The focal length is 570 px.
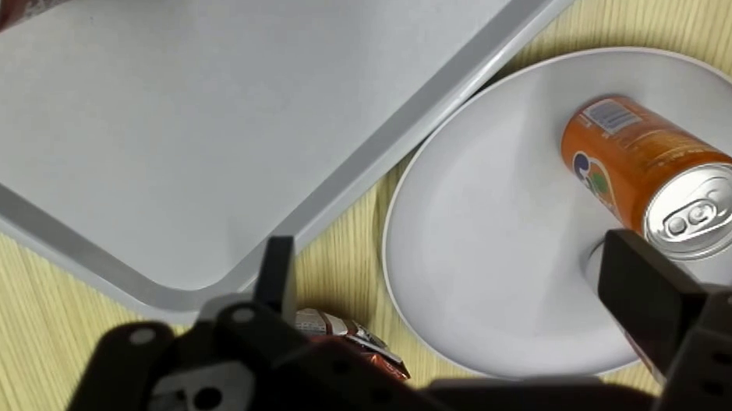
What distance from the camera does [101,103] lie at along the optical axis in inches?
13.17

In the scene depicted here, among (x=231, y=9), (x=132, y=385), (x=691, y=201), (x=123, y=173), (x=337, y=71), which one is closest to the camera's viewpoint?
(x=132, y=385)

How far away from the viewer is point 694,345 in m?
0.10

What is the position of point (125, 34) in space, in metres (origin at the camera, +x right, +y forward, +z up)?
(-0.137, 0.316, 0.097)

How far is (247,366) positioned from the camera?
106 millimetres

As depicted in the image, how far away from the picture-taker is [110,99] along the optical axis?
0.33 m

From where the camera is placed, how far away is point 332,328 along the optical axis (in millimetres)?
374

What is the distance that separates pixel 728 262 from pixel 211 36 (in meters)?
0.39

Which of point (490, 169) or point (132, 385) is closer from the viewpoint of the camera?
point (132, 385)

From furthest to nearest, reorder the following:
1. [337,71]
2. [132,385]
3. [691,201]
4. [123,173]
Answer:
[123,173], [337,71], [691,201], [132,385]

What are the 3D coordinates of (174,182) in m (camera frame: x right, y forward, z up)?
(-0.125, 0.364, 0.015)

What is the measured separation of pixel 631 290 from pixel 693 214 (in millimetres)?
160

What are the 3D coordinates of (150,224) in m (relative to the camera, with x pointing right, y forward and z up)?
(-0.146, 0.378, -0.013)

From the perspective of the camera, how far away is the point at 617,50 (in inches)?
12.91

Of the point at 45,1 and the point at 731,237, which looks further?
the point at 731,237

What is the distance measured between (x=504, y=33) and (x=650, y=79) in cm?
9.9

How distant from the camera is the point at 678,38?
34.3 centimetres

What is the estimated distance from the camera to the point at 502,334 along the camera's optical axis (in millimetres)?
447

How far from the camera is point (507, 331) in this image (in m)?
0.45

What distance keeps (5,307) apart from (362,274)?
26.2 centimetres

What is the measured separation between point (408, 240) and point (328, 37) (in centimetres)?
14.7

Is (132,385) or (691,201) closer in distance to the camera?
(132,385)

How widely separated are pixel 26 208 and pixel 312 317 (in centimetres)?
19.9
